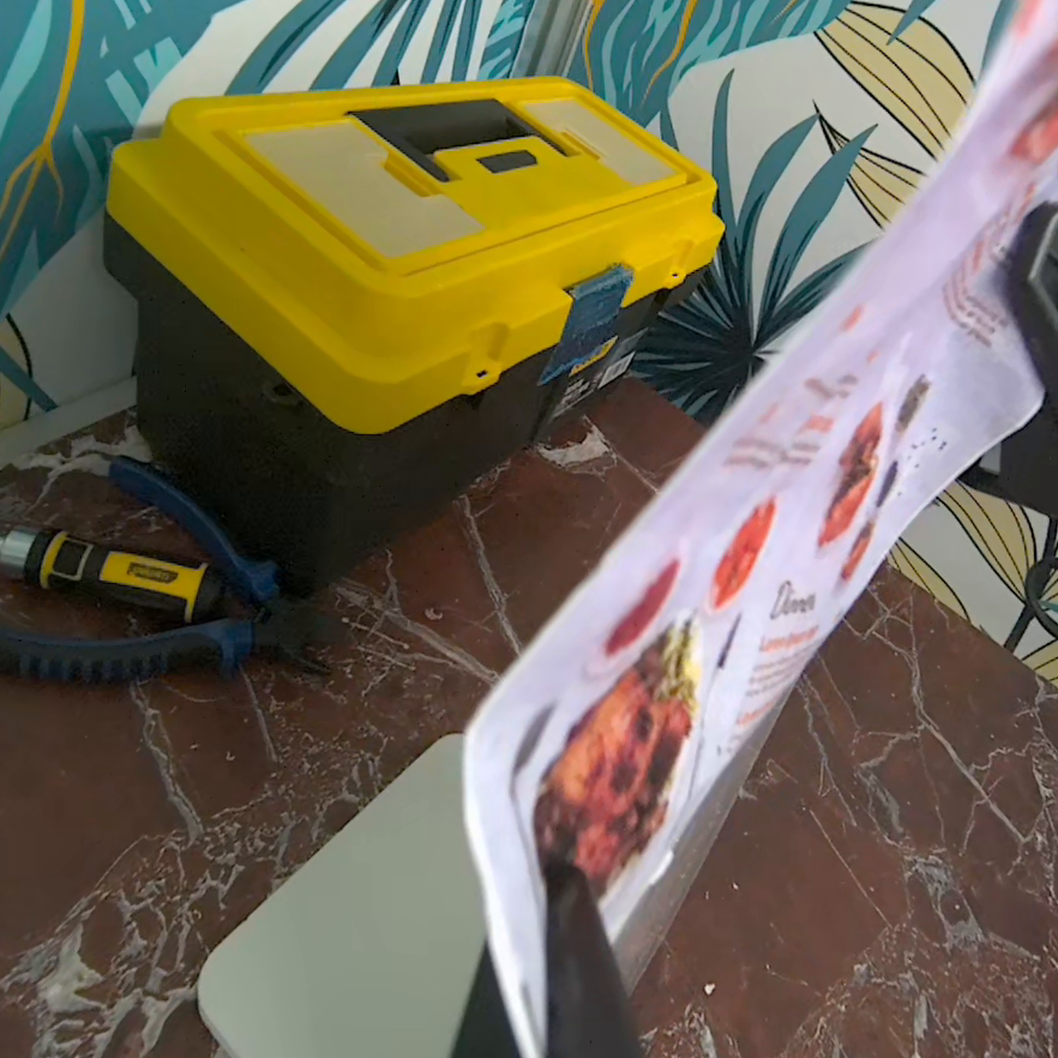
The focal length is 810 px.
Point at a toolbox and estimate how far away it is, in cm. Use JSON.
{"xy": [396, 266], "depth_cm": 32.5}
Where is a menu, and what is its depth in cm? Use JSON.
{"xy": [732, 611], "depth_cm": 12.5}
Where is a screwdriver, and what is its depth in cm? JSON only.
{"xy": [36, 555], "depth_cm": 35.6}
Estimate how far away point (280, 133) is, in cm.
36.7
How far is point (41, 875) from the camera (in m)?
0.295
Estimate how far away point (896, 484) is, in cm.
16.0
